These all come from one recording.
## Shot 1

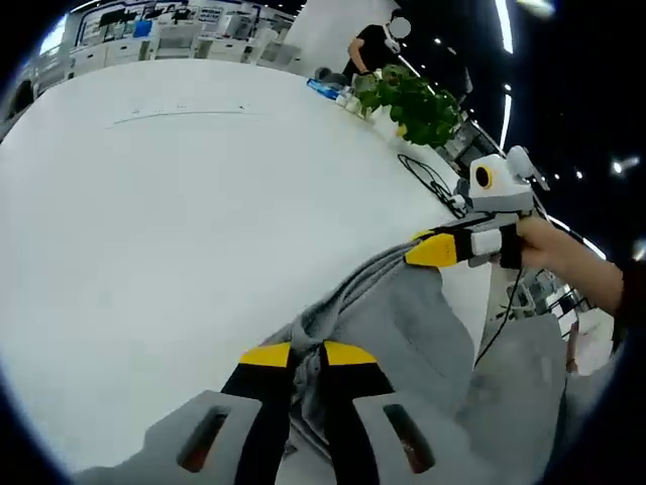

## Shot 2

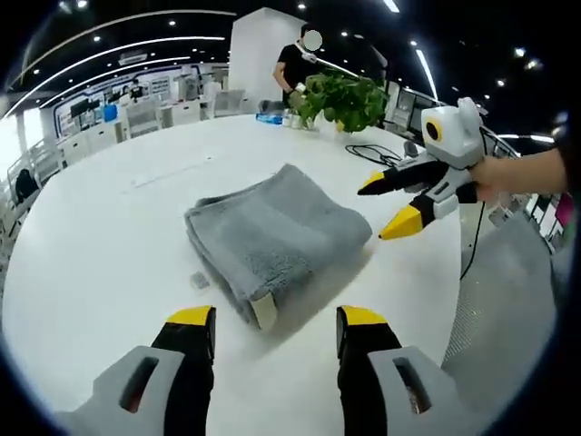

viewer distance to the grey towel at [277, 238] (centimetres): 19
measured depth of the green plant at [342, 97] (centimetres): 58
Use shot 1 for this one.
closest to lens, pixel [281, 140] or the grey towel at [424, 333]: grey towel at [424, 333]
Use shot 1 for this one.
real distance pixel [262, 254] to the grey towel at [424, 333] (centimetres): 16
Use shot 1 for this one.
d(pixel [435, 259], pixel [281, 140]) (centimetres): 28
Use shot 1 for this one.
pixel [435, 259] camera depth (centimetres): 17
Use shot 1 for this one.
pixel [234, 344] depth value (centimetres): 13
